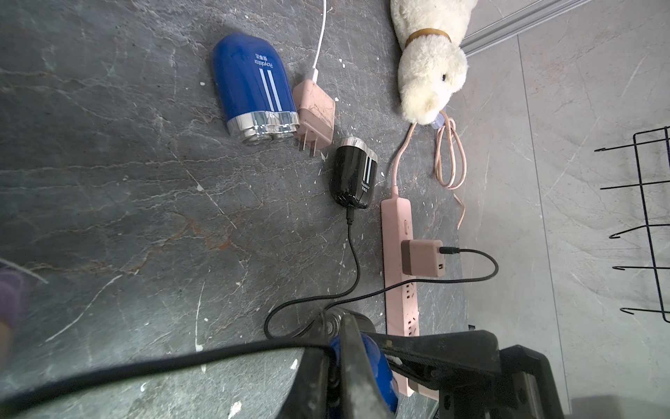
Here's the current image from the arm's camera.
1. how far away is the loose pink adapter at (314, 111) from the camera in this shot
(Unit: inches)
8.1 inches
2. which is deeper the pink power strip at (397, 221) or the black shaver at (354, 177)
the pink power strip
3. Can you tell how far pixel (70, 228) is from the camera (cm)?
11.1 centimetres
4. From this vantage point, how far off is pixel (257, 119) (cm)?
15.9 centimetres
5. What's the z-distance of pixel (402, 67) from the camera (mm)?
395 millimetres
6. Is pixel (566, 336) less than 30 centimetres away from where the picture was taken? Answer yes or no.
no
